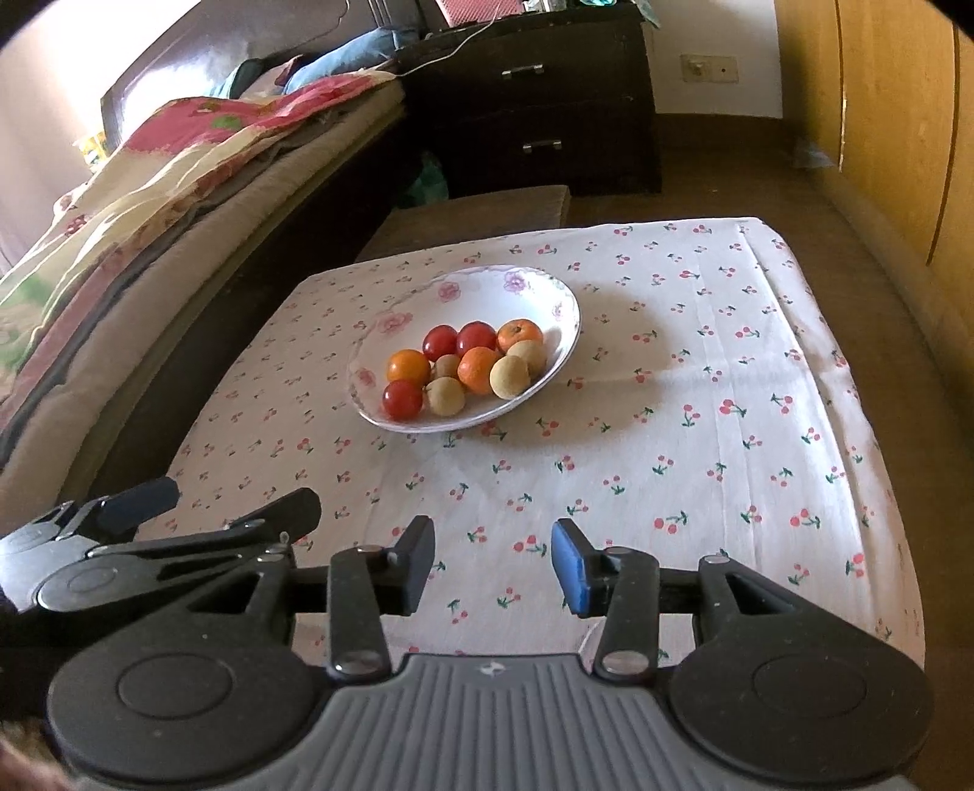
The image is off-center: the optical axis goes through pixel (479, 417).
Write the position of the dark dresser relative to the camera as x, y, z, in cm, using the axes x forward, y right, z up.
(83.7, 12.8, 74.1)
